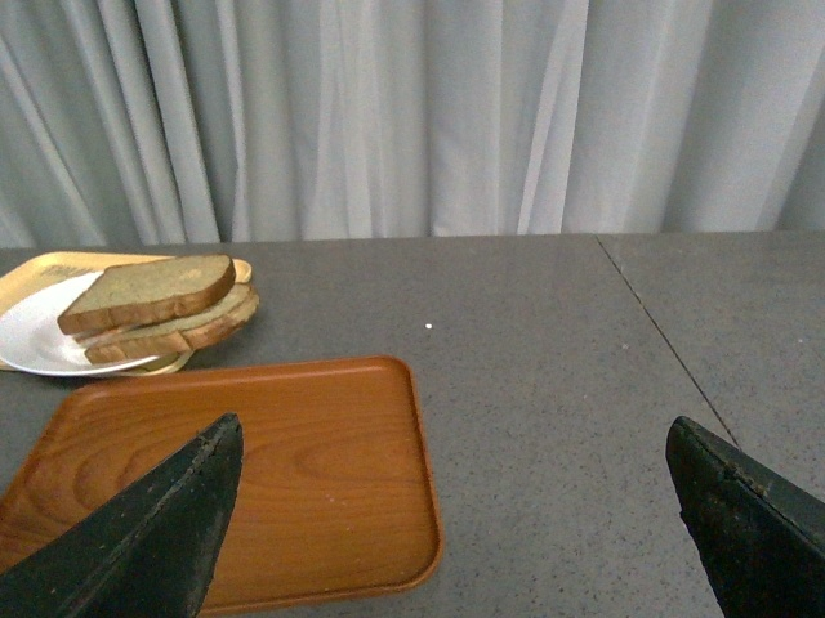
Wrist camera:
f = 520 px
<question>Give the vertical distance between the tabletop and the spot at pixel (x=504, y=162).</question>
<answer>About 10.9cm</answer>
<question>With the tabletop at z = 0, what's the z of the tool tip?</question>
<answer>About 23.6cm</answer>
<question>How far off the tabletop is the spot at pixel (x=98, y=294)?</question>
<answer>About 6.6cm</answer>
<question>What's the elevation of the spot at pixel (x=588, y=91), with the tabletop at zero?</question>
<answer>About 19.1cm</answer>
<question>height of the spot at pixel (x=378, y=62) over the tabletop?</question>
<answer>About 22.4cm</answer>
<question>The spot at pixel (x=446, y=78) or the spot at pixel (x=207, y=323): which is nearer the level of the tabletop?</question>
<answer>The spot at pixel (x=207, y=323)</answer>
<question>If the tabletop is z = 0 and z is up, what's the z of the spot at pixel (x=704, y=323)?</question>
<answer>About 0.0cm</answer>
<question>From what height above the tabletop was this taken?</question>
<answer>About 31.1cm</answer>
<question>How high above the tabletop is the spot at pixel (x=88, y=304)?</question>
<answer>About 6.7cm</answer>
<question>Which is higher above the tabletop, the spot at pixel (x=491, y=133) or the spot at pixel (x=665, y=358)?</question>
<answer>The spot at pixel (x=491, y=133)</answer>
